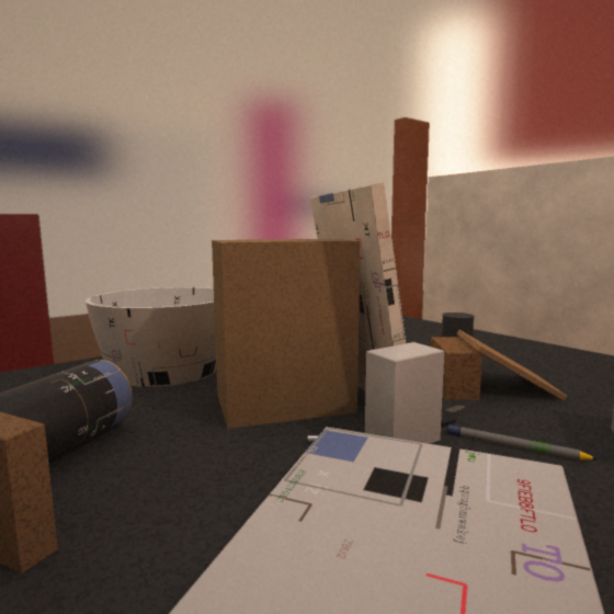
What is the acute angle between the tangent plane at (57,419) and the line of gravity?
18 degrees.
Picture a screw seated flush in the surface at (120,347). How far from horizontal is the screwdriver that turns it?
13 degrees.
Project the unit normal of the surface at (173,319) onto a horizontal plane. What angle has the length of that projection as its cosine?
9 degrees.
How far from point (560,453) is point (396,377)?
0.122 meters.
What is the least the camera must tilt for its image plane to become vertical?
10 degrees.
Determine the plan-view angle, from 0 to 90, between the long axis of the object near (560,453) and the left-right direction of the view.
29 degrees.
